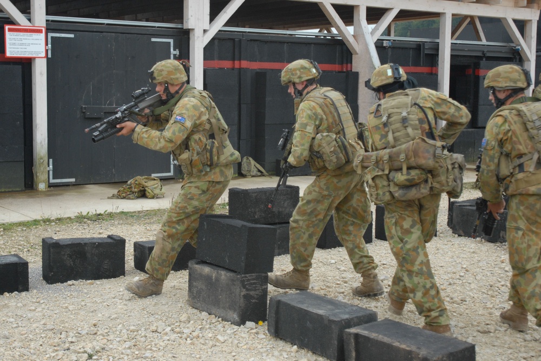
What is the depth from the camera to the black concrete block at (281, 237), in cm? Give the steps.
Opposite edges: (280, 223), (283, 254)
Real span parallel to the image plane ~ 33.2 cm
Span in the image = sqrt((283 - 280)**2 + (254 - 223)**2) = 31 px
Focal length ~ 670 px
Distance = focal length * real span / span in the image = 670 * 33.2 / 31 = 717.5 cm
